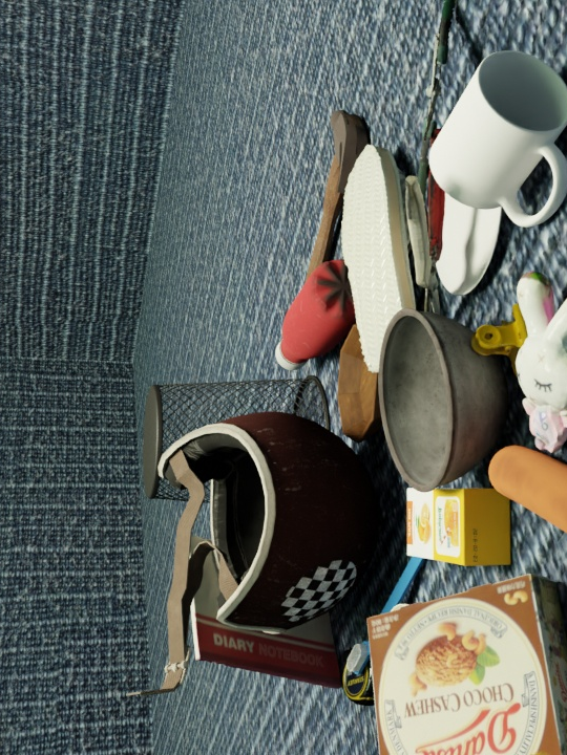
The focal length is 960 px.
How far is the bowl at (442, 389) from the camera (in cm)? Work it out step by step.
Opposite edges: (431, 312), (431, 490)
Real span across the line of sight: about 14.2 cm
Span in pixels = 490 - 312 = 178 px
Distance from the camera = focal length * real span / span in pixels = 960 * 14.2 / 178 = 76.6 cm
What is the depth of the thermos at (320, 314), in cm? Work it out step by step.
Opposite edges: (345, 264), (282, 367)
Real span across the line of sight: about 14.4 cm
Span in pixels = sqrt((345 - 282)^2 + (367 - 264)^2) = 121 px
Distance from the camera = focal length * real span / span in pixels = 960 * 14.4 / 121 = 114.2 cm
